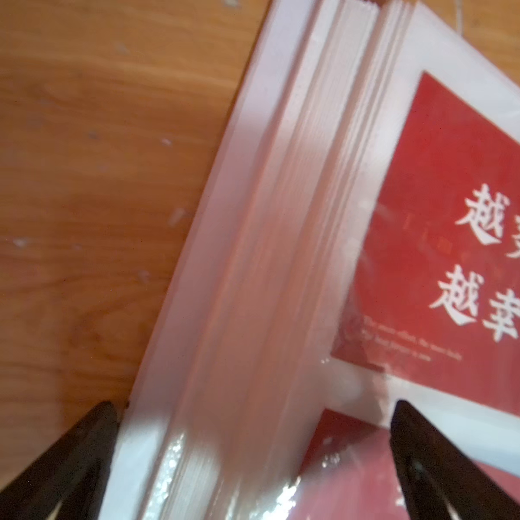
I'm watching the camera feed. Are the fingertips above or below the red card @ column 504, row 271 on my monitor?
below

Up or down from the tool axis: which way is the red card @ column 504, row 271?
up

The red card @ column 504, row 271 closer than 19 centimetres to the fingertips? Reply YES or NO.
YES

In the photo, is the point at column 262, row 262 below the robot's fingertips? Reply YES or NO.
NO

